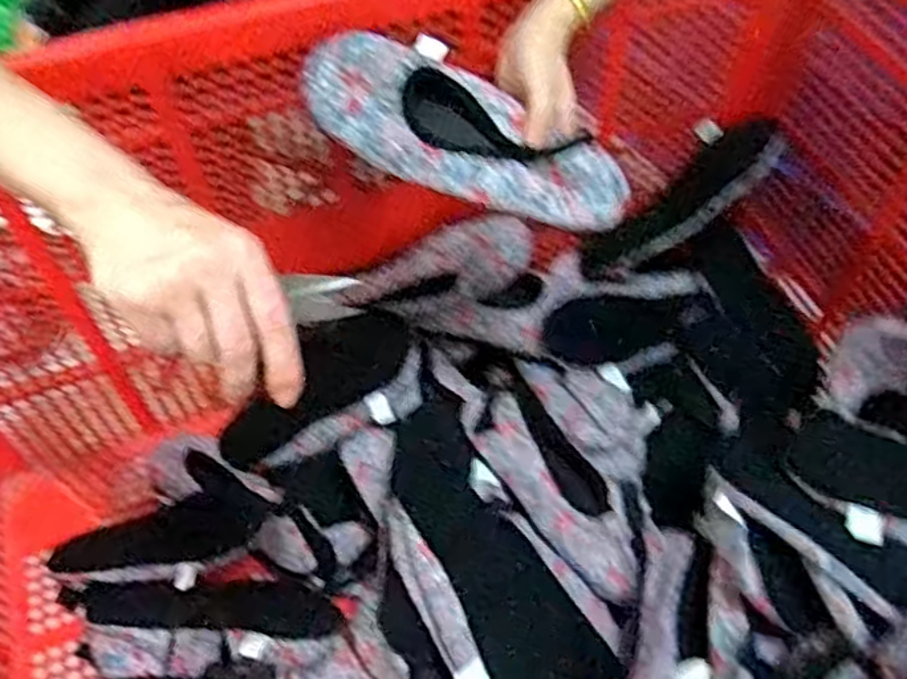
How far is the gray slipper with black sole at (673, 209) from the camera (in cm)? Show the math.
Edge pixels: (590, 277), (777, 125)
Actual span ≈ 29.1 cm
Span in the image = √((777 − 590)² + (277 − 125)²) = 241 px
Focal length ≈ 810 px
Depth = focal length × actual span ÷ span in the image = 810 × 29.1 ÷ 241 = 97.8 cm
